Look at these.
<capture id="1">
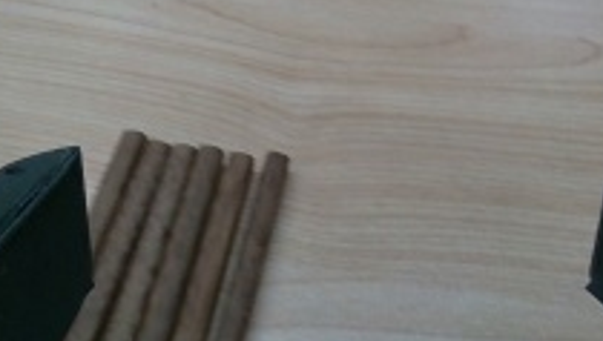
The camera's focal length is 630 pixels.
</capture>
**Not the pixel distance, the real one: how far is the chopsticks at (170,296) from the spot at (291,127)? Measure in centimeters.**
6.2 cm.

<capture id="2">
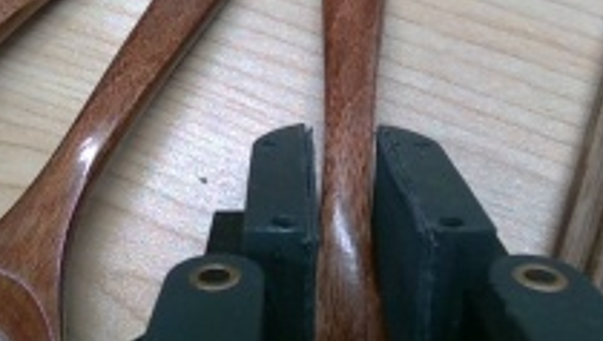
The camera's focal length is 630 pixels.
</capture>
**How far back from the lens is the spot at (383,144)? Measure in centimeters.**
9.2 cm.

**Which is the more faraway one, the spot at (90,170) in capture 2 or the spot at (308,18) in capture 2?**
The spot at (308,18) in capture 2.

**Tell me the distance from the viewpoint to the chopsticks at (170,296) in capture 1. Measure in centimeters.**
14.1 cm.

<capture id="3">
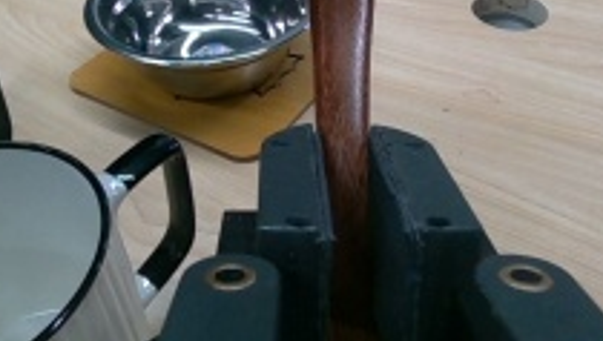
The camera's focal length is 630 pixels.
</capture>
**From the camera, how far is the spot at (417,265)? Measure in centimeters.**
7.6 cm.

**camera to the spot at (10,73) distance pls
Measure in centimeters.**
38.3 cm.

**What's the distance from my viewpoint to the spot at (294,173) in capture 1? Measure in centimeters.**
17.0 cm.

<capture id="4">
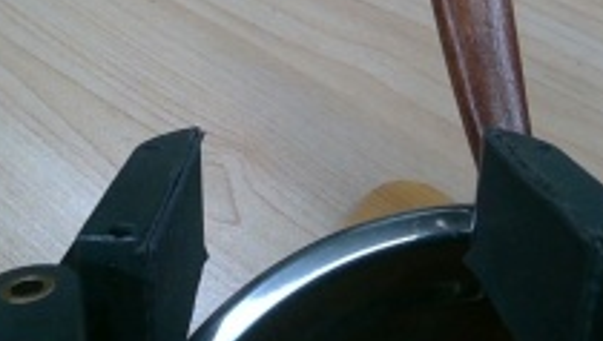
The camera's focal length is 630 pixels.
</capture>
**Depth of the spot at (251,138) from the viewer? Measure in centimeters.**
18.4 cm.

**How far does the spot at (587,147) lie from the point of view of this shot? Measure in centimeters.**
18.2 cm.

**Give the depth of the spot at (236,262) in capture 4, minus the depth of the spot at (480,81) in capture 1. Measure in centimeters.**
-2.6 cm.

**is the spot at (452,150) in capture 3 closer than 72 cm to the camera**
Yes.

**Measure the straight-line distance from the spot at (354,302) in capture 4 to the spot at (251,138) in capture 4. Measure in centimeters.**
8.0 cm.

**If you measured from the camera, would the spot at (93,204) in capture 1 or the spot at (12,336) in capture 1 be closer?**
The spot at (12,336) in capture 1.

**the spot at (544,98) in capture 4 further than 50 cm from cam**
No.

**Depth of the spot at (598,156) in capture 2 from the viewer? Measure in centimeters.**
11.4 cm.

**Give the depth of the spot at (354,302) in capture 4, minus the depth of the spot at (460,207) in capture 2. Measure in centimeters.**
3.9 cm.

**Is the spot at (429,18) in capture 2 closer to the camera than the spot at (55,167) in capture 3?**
Yes.

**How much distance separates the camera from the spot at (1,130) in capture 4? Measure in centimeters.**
18.5 cm.

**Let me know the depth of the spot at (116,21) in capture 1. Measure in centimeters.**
20.6 cm.

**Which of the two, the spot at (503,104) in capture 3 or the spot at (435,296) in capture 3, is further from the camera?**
The spot at (503,104) in capture 3.

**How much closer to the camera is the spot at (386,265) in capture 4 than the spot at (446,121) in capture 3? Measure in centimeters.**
22.5 cm.

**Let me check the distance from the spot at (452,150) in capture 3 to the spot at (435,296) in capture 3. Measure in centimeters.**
25.5 cm.

